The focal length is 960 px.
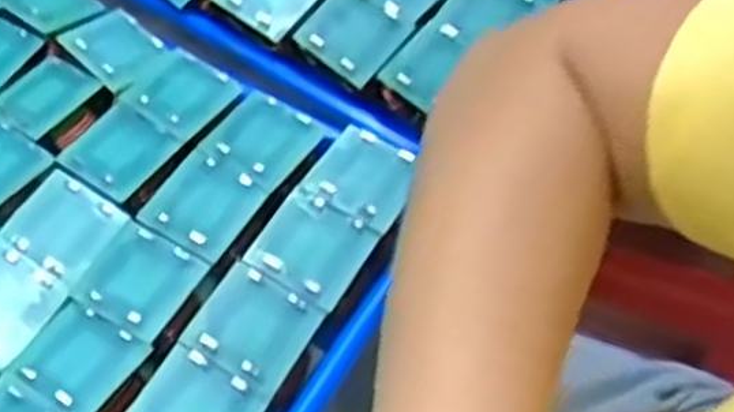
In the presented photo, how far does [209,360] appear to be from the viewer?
1.300 ft

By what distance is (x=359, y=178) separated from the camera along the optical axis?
1.481ft

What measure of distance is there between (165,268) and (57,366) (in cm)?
6.5

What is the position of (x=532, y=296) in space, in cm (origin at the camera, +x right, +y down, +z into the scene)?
(5.0, 2.8, 32.4)

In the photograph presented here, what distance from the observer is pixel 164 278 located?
1.375 feet

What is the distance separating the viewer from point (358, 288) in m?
0.442

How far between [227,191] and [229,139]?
0.093ft

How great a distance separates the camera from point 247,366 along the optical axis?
0.395 metres

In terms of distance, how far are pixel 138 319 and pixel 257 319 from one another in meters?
0.050

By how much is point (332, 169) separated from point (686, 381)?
0.776 ft

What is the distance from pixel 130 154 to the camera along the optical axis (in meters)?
0.448

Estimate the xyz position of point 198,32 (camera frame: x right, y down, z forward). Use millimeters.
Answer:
(-93, -96, 524)

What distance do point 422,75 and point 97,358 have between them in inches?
8.38

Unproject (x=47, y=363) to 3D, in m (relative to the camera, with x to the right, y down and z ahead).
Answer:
(-0.132, 0.066, 0.386)

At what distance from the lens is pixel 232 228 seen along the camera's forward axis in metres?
0.434

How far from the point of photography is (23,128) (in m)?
0.457

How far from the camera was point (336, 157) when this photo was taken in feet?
1.511
